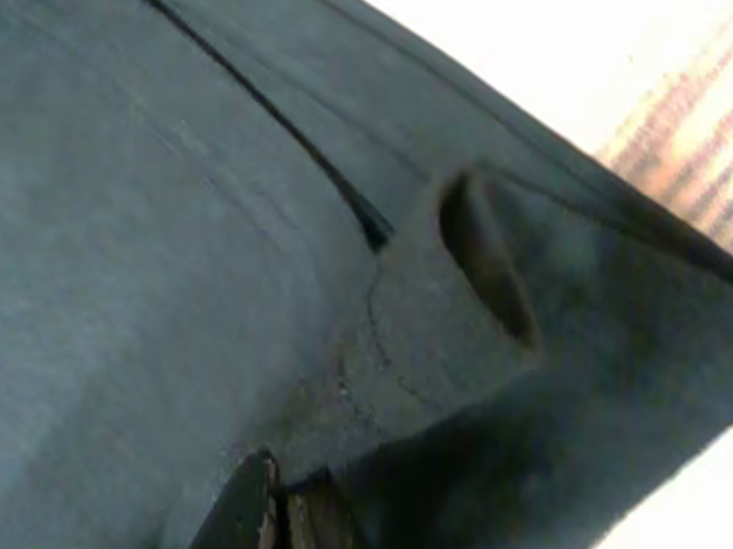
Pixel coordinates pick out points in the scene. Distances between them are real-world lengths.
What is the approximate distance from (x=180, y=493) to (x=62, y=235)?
0.066 metres

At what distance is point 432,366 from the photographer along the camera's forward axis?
0.141 m

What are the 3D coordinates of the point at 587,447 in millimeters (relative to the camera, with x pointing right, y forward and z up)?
(41, 143, -33)

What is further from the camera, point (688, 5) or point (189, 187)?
point (189, 187)

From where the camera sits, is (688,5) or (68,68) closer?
(688,5)

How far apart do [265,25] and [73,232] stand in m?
0.065

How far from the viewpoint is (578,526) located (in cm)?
14.8

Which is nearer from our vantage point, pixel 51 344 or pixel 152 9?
pixel 152 9

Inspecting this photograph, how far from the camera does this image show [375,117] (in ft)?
0.459

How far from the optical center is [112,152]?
5.99 inches

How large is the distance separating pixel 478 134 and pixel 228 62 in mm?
53

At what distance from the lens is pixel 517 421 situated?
0.142 metres

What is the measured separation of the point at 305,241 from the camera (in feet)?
0.480

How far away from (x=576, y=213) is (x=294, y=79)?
0.198 ft

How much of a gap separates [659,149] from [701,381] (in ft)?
0.141

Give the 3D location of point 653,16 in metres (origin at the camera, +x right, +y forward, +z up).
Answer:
(0.050, 0.128, 0.045)

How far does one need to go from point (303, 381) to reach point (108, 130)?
2.76 inches

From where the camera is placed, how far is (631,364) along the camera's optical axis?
5.46 inches

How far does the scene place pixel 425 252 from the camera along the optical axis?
139 millimetres

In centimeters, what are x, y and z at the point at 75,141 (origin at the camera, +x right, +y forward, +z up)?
(-6.6, 15.3, 3.0)

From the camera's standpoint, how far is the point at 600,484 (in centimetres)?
14.5
